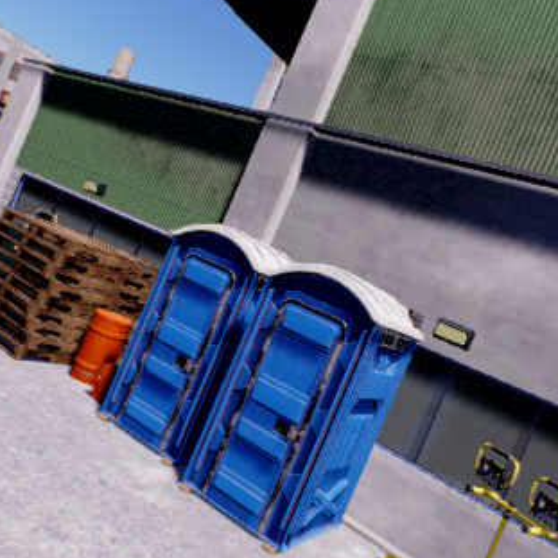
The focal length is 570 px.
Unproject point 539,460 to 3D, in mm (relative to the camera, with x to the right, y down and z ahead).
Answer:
(3124, 2170, 6713)

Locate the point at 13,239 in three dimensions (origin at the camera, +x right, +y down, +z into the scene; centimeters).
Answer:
(-421, -62, 934)

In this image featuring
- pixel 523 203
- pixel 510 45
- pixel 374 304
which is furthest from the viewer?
pixel 510 45

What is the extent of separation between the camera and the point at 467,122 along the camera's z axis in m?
8.04

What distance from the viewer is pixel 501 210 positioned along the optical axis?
295 inches

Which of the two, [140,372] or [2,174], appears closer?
[140,372]

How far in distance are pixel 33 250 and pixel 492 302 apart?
22.3 ft

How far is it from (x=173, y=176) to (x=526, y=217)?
6490mm

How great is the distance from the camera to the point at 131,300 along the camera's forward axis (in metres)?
9.95

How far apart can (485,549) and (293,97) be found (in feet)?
23.6

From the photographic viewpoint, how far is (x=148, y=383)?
755cm

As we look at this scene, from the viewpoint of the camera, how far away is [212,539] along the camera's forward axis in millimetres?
5717

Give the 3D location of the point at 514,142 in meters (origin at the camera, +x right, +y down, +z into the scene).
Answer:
(3.17, -1.83, 7.61)

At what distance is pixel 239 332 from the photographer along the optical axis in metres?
7.24

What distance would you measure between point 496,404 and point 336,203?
376cm

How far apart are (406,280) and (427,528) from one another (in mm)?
3236

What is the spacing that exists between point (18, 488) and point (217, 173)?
6.55 metres

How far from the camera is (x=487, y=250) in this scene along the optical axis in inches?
295

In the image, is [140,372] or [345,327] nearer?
[345,327]

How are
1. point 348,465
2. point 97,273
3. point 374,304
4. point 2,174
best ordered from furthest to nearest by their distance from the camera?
point 2,174
point 97,273
point 348,465
point 374,304

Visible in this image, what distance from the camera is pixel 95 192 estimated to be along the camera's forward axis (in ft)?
38.7

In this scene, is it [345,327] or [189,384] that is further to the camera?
[189,384]

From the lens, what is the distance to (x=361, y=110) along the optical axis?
9.04 metres
